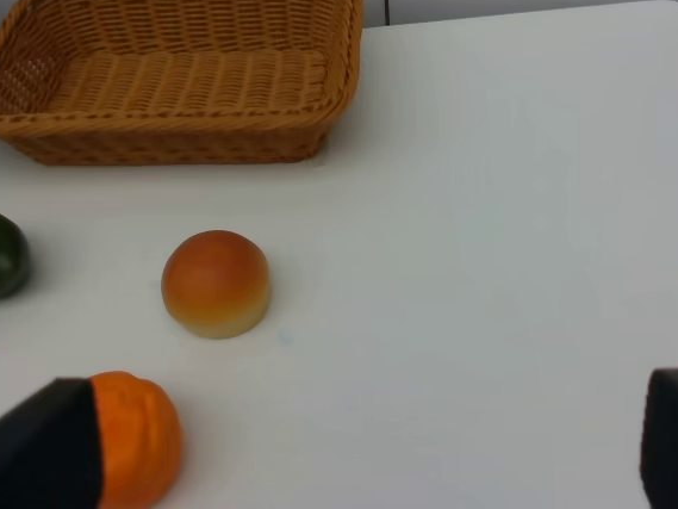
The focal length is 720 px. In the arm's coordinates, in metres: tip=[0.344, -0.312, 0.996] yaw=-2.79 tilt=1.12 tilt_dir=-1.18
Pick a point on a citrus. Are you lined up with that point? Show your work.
Citrus: at (141, 444)
Where the gripper would land, going straight down: below the image
Error right in the image ≈ -0.111 m
Error up in the image ≈ 0.095 m
Image right, in the arm's axes = (cos(yaw), sin(yaw)) = (cos(-2.79), sin(-2.79)) = (-0.939, -0.344)
Image up, in the arm's axes = (-sin(yaw), cos(yaw)) = (0.344, -0.939)
Move = error right × image right + error up × image up = -0.111 × (-0.939, -0.344) + 0.095 × (0.344, -0.939) = (0.137, -0.051) m
Target = tip + move = (0.344, -0.312) + (0.137, -0.051) = (0.481, -0.363) m
Length of the move = √(0.137² + (-0.051)²) = 0.146 m
Lined up (within 0.02 m)? 0.146 ≥ 0.02, so no
